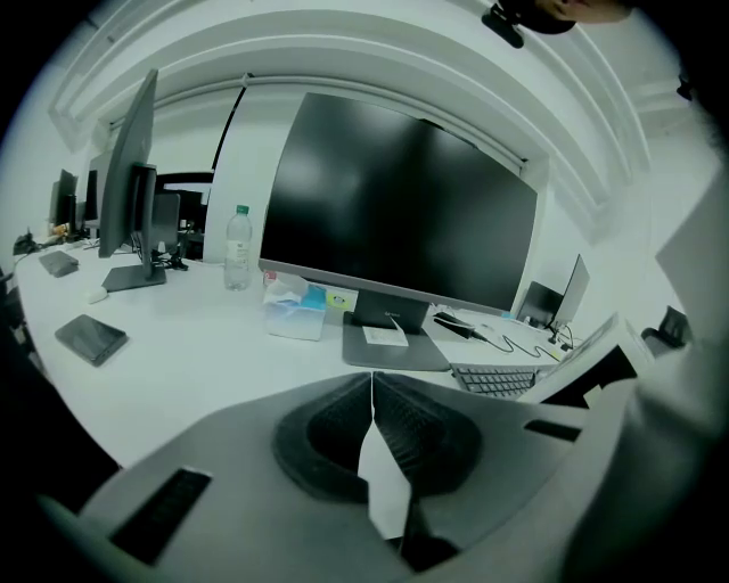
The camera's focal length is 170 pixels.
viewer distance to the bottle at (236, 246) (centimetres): 36
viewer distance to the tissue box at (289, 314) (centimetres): 28
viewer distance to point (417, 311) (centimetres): 39
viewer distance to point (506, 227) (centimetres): 29
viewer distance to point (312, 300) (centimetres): 31
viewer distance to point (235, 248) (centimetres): 36
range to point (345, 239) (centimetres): 26
